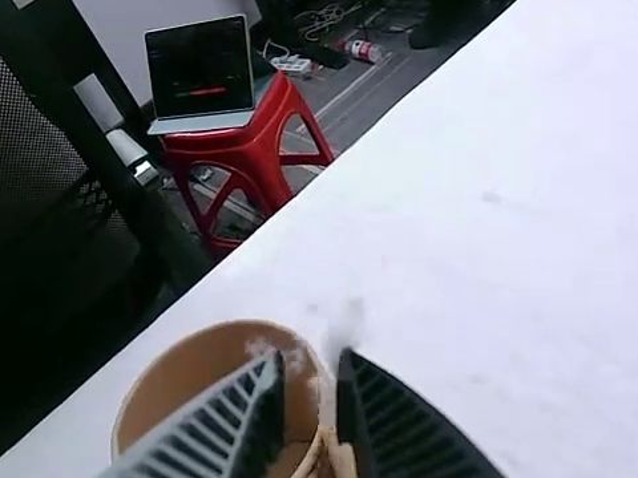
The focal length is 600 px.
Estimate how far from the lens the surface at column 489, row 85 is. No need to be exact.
~58 cm

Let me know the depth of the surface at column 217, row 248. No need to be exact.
~147 cm

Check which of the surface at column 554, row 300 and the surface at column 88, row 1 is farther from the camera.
the surface at column 88, row 1

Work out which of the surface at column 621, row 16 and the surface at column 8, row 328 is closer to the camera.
the surface at column 621, row 16

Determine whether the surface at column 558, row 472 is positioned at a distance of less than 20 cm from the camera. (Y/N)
N

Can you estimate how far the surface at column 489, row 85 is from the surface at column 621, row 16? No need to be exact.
~15 cm

